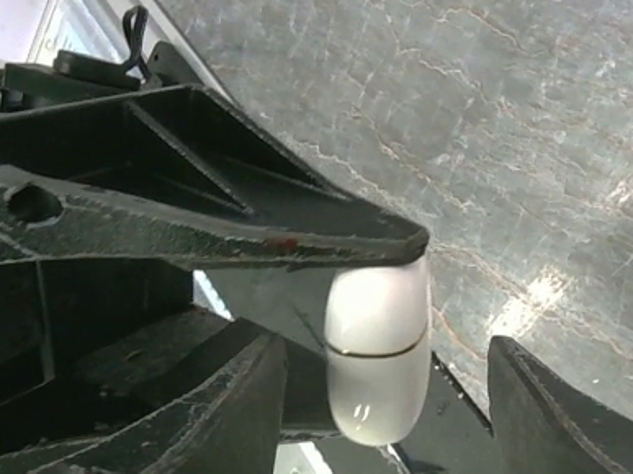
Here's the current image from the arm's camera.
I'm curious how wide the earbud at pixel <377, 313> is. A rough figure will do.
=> 2 centimeters.
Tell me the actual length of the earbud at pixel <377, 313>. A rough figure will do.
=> 4 centimeters.
